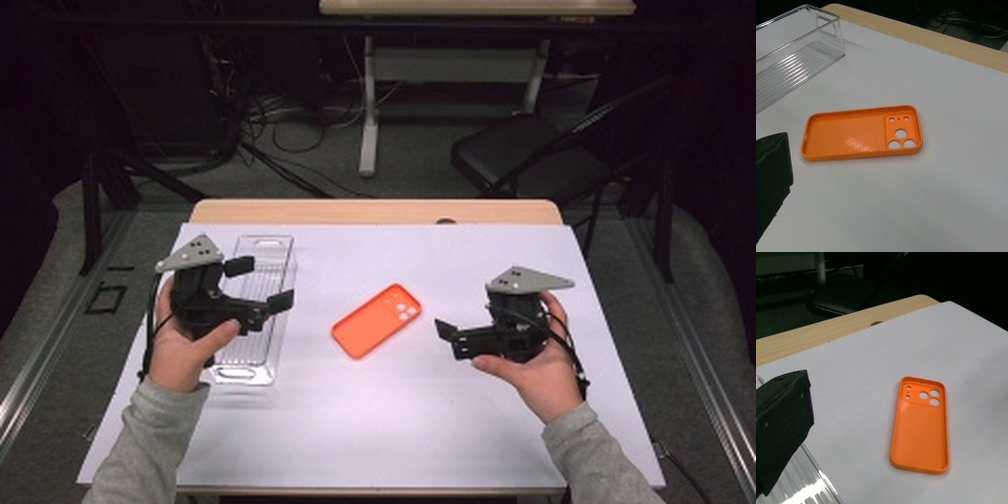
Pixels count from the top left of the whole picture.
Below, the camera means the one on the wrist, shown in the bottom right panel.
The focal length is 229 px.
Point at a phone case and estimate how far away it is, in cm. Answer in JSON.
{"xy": [920, 424], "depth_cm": 32.8}
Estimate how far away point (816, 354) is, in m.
0.40
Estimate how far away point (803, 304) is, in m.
1.72
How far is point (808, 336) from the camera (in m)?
0.46
